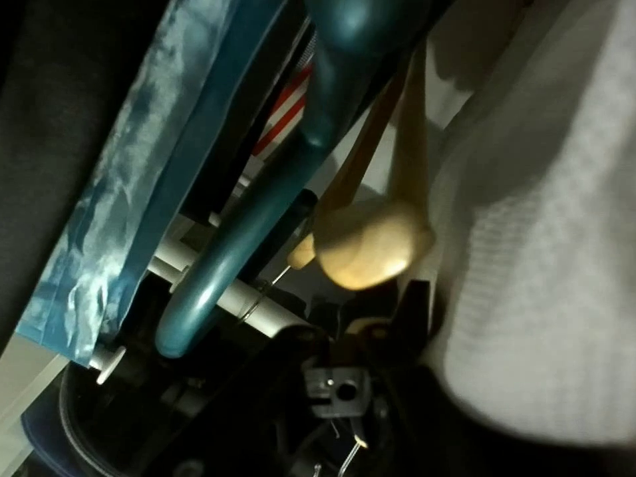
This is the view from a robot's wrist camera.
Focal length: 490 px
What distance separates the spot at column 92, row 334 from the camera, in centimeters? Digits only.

20.4

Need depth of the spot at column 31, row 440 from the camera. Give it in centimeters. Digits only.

34.1

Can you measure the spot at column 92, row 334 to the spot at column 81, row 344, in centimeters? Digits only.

0.7

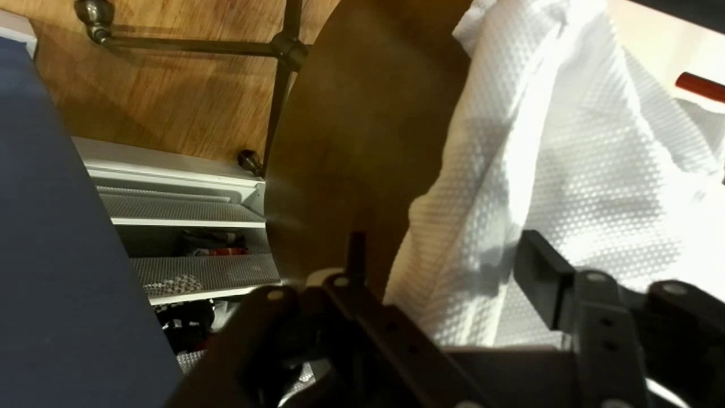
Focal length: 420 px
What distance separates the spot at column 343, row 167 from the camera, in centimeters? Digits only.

37.0

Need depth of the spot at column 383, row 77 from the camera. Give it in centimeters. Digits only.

34.6

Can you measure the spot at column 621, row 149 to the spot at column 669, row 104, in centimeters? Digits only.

7.3

